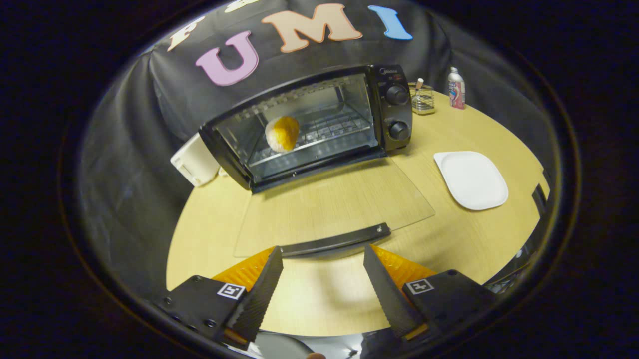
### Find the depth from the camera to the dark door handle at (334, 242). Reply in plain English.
The photo places the dark door handle at (334, 242) at a depth of 19.2 cm.

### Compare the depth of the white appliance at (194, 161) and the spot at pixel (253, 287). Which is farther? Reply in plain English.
Out of the white appliance at (194, 161) and the spot at pixel (253, 287), the one further from the camera is the white appliance at (194, 161).

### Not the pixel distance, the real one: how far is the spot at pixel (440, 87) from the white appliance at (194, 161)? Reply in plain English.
Between the spot at pixel (440, 87) and the white appliance at (194, 161), the distance is 115.6 cm.

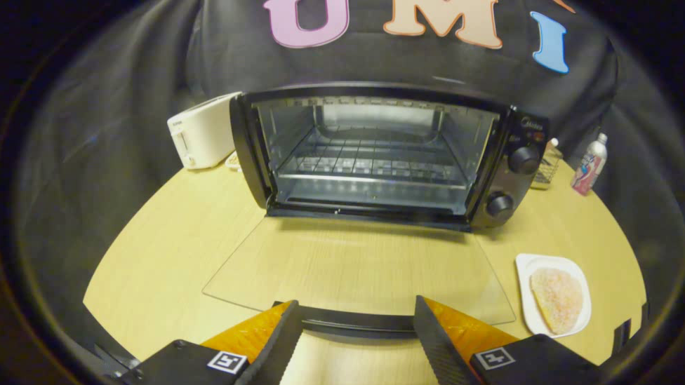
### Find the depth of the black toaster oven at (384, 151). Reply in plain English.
The photo places the black toaster oven at (384, 151) at a depth of 41.1 cm.

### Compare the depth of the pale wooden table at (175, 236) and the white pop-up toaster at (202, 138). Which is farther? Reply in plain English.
Out of the pale wooden table at (175, 236) and the white pop-up toaster at (202, 138), the one further from the camera is the white pop-up toaster.

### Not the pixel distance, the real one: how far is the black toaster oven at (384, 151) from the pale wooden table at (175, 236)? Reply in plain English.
Between the black toaster oven at (384, 151) and the pale wooden table at (175, 236), the distance is 42.1 cm.

